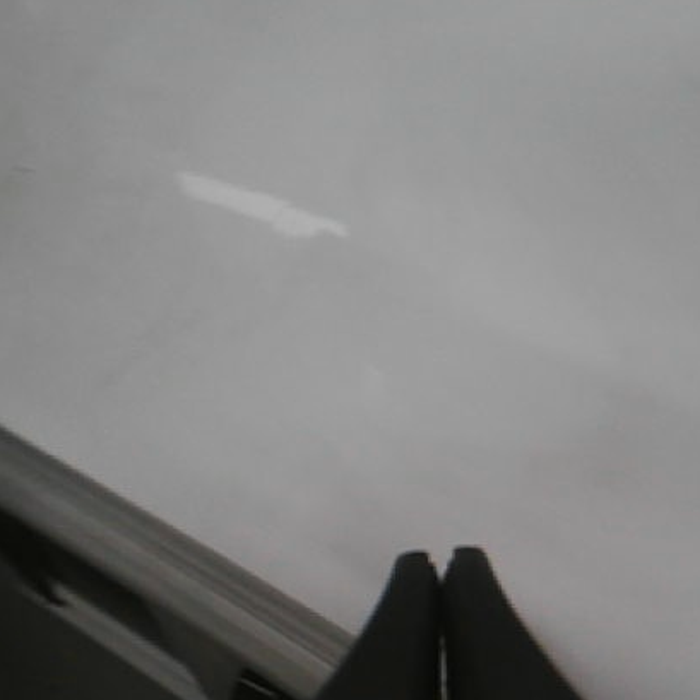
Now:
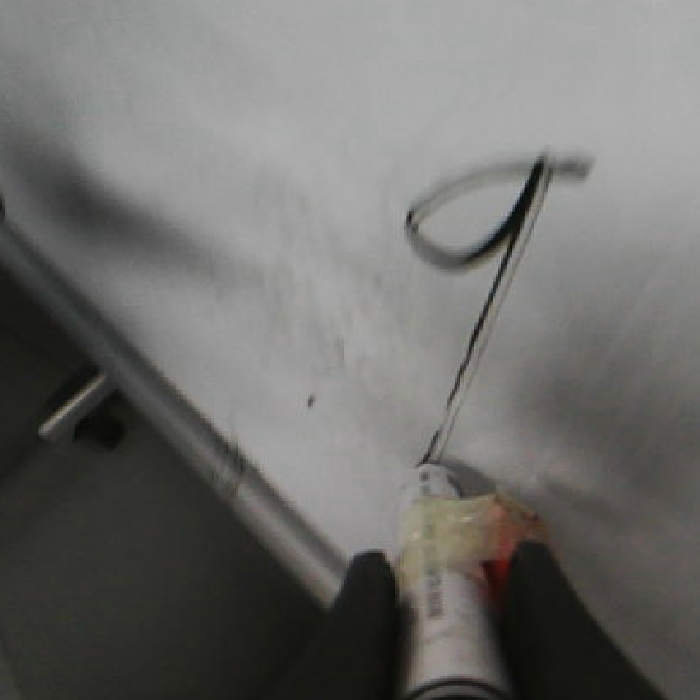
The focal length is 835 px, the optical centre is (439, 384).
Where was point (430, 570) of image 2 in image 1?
moved
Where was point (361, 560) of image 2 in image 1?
on the gripper
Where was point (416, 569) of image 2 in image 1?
moved
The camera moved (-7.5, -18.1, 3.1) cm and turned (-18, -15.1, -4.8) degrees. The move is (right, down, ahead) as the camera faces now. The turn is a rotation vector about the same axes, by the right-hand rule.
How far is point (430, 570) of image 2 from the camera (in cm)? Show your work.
Match in image 1: it moved, so can't triangulate
Estimated depth ≈ 11.6 cm
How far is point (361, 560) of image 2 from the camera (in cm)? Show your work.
Match in image 1: it moves with the camera, so can't triangulate
Estimated depth ≈ 10.8 cm
